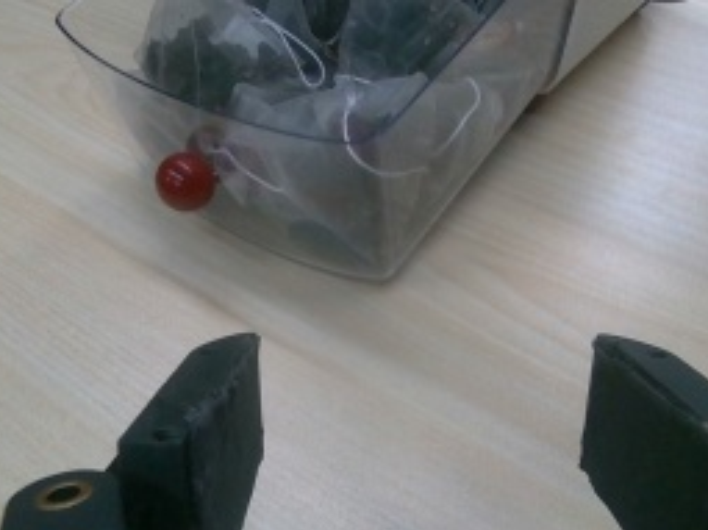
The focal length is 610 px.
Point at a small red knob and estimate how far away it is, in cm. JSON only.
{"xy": [187, 178], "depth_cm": 17.6}
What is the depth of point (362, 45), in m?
0.210
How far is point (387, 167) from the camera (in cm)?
15.5
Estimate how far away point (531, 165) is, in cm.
23.8
